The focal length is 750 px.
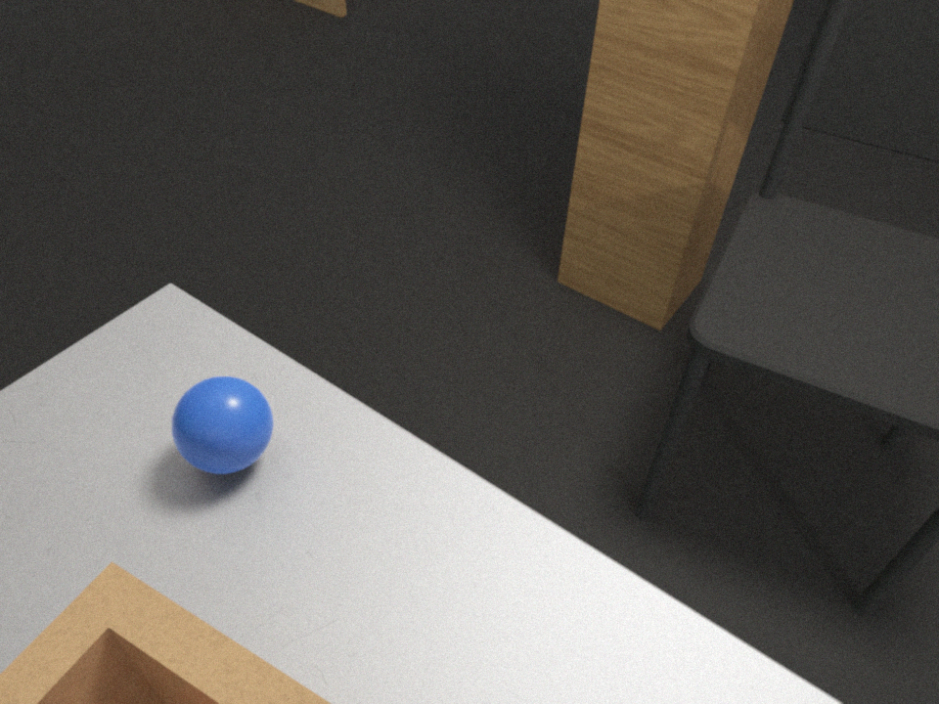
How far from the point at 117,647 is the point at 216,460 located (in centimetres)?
10.0

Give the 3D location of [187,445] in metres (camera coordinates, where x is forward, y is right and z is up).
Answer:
(0.292, -0.110, -0.036)

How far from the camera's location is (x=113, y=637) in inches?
7.78

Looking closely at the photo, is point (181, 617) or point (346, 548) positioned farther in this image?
point (346, 548)

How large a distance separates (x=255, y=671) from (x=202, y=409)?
12.8 centimetres

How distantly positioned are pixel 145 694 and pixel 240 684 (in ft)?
0.188

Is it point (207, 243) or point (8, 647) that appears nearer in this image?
point (8, 647)

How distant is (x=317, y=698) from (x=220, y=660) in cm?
2.7

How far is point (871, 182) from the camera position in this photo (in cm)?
213.9

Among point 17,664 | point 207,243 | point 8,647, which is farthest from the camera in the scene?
point 207,243

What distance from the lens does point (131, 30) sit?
8.771ft

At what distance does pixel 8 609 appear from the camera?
0.273 meters

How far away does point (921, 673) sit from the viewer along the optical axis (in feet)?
3.863

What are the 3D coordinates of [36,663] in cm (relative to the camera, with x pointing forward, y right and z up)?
(18.7, -10.8, -7.7)

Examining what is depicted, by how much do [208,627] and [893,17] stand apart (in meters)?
1.170

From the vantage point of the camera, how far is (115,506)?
11.97 inches

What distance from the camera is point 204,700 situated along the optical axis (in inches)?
7.49

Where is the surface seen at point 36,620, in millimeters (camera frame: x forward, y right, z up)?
(271, -156, -97)

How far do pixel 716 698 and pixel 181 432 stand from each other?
0.218 m

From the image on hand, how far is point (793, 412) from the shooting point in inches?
60.61

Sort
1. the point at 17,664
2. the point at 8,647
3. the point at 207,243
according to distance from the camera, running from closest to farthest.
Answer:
the point at 17,664, the point at 8,647, the point at 207,243

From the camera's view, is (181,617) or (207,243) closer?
(181,617)

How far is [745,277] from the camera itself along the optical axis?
1.116 m
